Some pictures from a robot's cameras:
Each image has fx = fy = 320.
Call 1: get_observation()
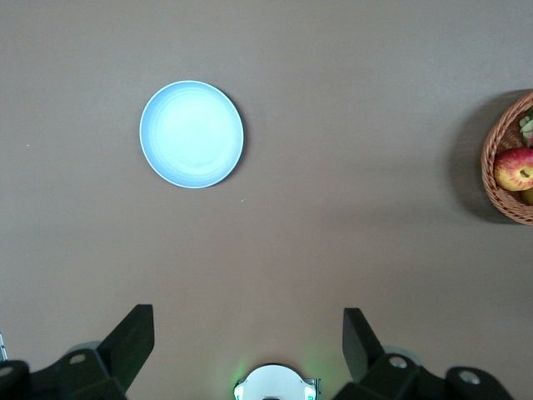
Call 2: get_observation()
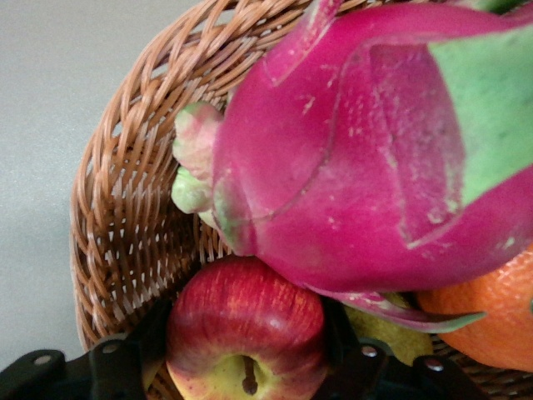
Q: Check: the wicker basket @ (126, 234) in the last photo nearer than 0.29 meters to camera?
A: Yes.
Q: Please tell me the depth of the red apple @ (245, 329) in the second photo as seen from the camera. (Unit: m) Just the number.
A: 0.116
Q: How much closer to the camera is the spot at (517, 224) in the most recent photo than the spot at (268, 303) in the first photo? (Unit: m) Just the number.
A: 0.624
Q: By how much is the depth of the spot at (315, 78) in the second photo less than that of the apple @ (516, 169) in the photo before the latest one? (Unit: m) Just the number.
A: 0.449
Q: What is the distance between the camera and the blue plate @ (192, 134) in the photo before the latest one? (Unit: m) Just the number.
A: 0.625
